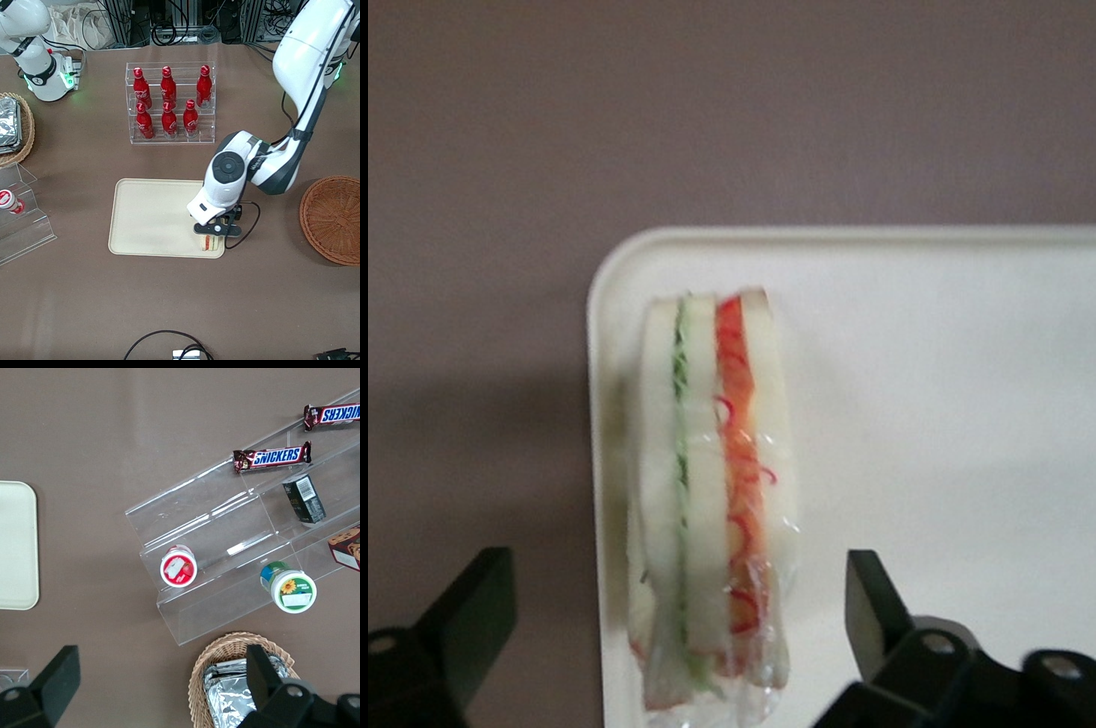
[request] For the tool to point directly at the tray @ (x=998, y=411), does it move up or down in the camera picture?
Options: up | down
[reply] up
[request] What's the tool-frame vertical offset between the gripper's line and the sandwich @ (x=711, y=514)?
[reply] 0.7 centimetres up
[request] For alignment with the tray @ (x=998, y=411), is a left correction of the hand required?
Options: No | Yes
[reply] No
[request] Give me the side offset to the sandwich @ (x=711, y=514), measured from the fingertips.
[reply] 0.7 centimetres to the right
